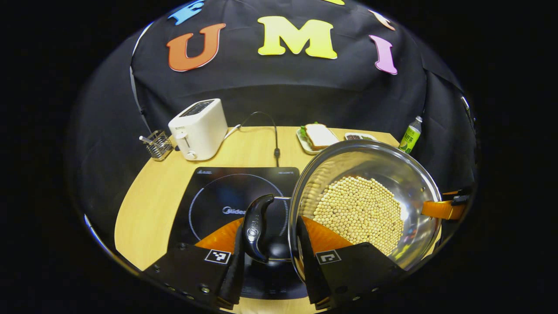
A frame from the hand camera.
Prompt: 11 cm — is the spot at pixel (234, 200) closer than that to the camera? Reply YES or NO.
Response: NO

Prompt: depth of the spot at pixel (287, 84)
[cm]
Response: Depth: 50.8 cm.

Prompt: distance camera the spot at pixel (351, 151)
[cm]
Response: Roughly 19.2 cm from the viewpoint.

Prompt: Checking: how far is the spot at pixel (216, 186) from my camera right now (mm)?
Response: The spot at pixel (216, 186) sits about 276 mm away.

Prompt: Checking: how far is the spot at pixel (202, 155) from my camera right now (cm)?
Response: The spot at pixel (202, 155) sits about 38.3 cm away.

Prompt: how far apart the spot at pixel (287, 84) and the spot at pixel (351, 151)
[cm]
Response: Around 46.9 cm, point to point.

